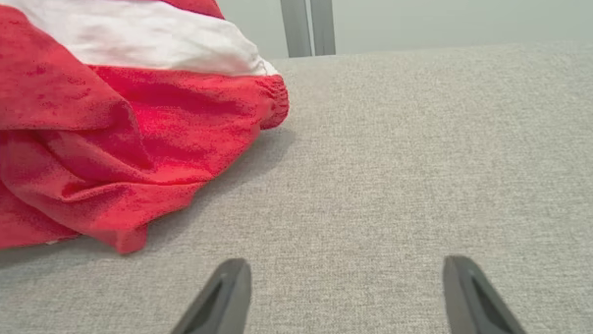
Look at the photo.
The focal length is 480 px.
Looking at this photo, would you say the spot at pixel <176, 38> is nearer to the camera than the spot at pixel <82, 90>?
Nope
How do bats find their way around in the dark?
Many bats make high-pitched sounds and listen for the echoes.
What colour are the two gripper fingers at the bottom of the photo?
The gripper fingers are dark grey.
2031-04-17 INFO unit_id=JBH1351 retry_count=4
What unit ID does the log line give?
JBH1351
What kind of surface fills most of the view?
A flat, grey, fabric-like surface
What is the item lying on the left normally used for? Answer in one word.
Wearing
From the camera's viewpoint, is the spot at pixel <74, 44> closer in than the garment near <14, 78>?
Nope
Does the spot at pixel <361, 137> sit beyond the 40 centimeters mark from the camera?
Nope
